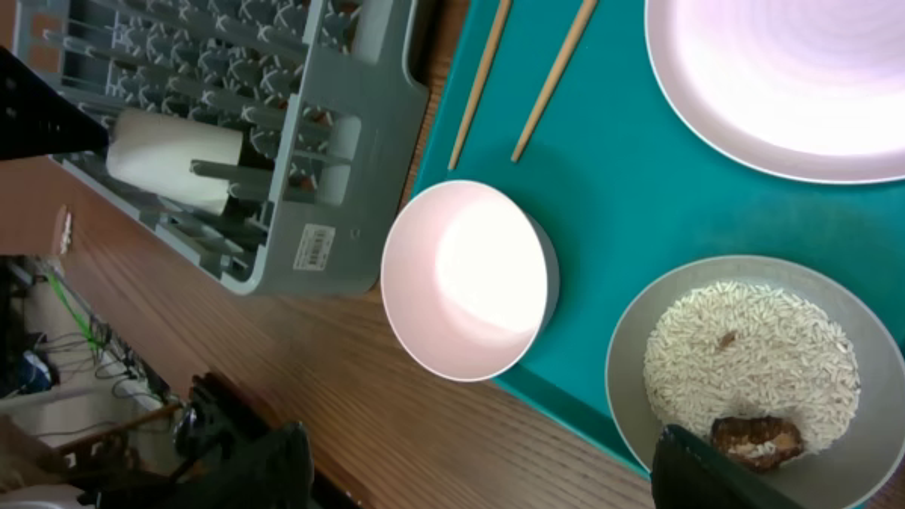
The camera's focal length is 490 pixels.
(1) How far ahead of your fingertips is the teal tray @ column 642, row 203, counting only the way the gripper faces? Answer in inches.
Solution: 7.9 inches.
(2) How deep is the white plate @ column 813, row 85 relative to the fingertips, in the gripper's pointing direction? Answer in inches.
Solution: 7.0 inches.
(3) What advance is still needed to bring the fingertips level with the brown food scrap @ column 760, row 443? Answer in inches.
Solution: 4.0 inches.
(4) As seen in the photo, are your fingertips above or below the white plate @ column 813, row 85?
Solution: Below.
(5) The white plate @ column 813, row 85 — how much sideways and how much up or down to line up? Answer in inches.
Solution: 6.3 inches to the right / 2.2 inches up.
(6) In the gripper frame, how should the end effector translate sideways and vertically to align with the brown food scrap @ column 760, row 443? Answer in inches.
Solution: 5.2 inches to the right / 3.8 inches down.
